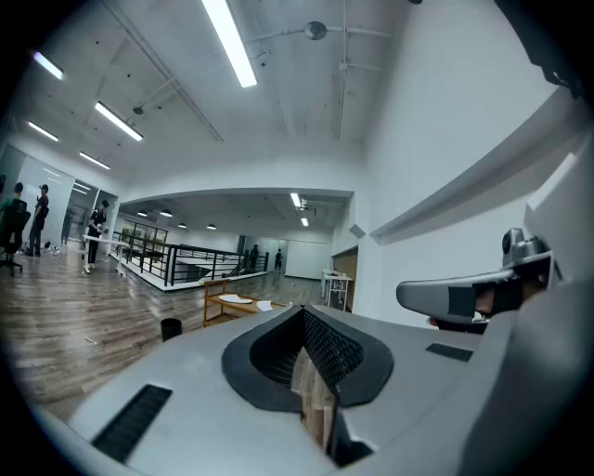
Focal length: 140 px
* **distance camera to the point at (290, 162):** 7.1 feet
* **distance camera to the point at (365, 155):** 6.4 feet
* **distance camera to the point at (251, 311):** 2.9 feet
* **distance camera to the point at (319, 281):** 20.7 feet
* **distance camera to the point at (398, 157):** 3.3 feet
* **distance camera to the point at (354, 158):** 6.6 feet
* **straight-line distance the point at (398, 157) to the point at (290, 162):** 5.3 feet
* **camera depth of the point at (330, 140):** 6.9 feet
